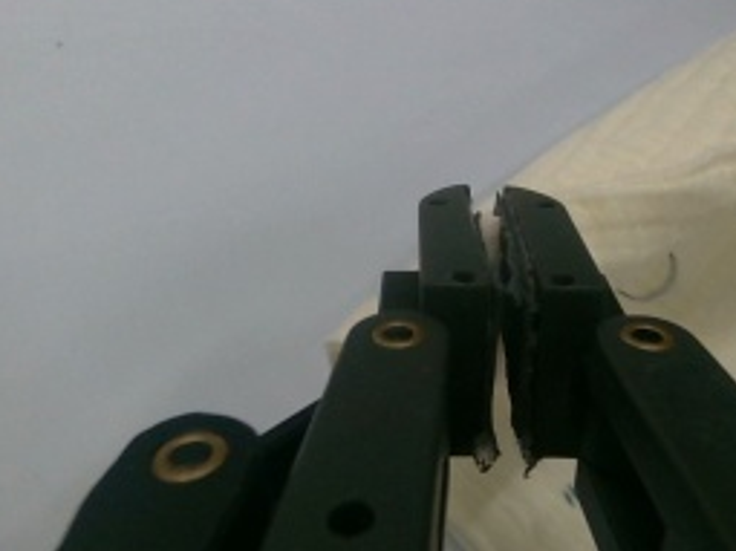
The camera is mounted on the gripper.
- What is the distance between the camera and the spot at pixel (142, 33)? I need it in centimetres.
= 23.6
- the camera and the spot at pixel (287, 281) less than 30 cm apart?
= yes
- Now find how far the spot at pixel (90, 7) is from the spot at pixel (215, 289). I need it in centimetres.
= 14.6
